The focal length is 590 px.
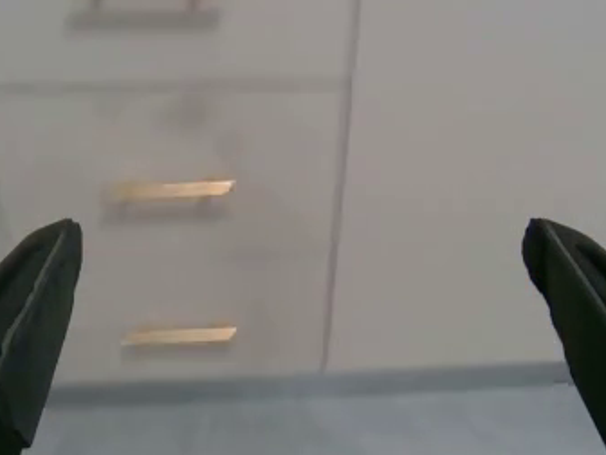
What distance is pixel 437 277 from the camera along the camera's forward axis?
85.6cm

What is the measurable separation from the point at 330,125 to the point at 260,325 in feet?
1.066

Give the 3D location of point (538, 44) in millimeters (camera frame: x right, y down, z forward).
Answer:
(257, -200, 669)

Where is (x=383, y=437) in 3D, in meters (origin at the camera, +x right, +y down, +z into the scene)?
(0.119, 0.315, 0.882)

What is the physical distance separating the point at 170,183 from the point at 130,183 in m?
0.046

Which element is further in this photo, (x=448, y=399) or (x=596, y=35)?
(x=448, y=399)

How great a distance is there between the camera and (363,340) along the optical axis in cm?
90.8

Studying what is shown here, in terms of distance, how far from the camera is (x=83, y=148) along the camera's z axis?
643 mm

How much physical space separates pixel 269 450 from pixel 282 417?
59 mm

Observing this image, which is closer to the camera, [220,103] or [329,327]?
[220,103]

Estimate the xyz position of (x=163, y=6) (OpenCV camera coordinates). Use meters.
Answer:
(-0.136, -0.215, 0.573)

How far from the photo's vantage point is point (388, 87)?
668 millimetres

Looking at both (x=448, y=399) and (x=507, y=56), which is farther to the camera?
(x=448, y=399)

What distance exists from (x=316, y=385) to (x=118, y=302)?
355 mm

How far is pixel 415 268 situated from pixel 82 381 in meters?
0.528

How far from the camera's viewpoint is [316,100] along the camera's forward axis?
2.165 feet

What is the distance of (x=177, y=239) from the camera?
0.739 metres

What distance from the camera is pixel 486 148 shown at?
740 millimetres

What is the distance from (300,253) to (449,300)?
255mm

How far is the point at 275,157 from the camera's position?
0.694 meters

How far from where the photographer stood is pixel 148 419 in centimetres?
88.5
